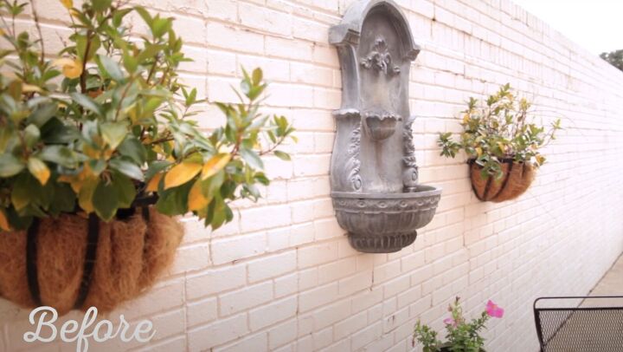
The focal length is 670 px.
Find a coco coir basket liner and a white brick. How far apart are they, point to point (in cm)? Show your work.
Coco coir basket liner: pixel (504, 185), depth: about 305.4 cm
White brick: pixel (215, 281), depth: about 198.2 cm
Difference in the image plane: about 119.4 cm
Depth difference = 305.4 - 198.2 = 107.2 cm
Straight-line distance = sqrt(difference in the image plane^2 + depth difference^2) = sqrt(119.4^2 + 107.2^2) = 160.5 cm
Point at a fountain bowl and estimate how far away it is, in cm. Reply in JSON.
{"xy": [385, 217], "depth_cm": 226.6}
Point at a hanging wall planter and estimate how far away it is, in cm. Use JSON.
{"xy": [499, 145], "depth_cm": 291.4}
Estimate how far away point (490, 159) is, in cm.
295.5
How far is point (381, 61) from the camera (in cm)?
241.2
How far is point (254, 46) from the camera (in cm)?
204.2
